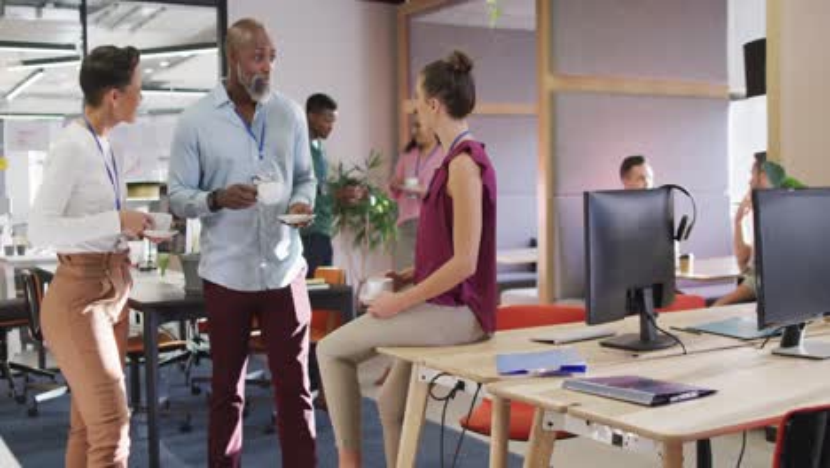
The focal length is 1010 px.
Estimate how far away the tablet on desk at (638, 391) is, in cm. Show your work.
Edges: (562, 384), (715, 392)
Physical size ≈ 33.0 cm
Size in the image = √((715 − 562)² + (392 − 384)²) = 153 px
Depth = focal length × physical size ÷ size in the image = 1010 × 33.0 ÷ 153 = 217.8 cm
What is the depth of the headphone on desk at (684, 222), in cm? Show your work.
Edges: (671, 183), (686, 240)
Physical size ≈ 17.3 cm
Size in the image = √((686 − 671)² + (240 − 183)²) = 59 px
Depth = focal length × physical size ÷ size in the image = 1010 × 17.3 ÷ 59 = 296.2 cm
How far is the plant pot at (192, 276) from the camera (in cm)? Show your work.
Edges: (189, 253), (194, 294)
Physical size ≈ 17.7 cm
Size in the image = √((194 − 189)² + (294 − 253)²) = 41 px
Depth = focal length × physical size ÷ size in the image = 1010 × 17.7 ÷ 41 = 436.0 cm
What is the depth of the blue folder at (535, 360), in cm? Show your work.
Edges: (495, 363), (585, 361)
Physical size ≈ 21.6 cm
Size in the image = √((585 − 495)² + (363 − 361)²) = 90 px
Depth = focal length × physical size ÷ size in the image = 1010 × 21.6 ÷ 90 = 242.4 cm
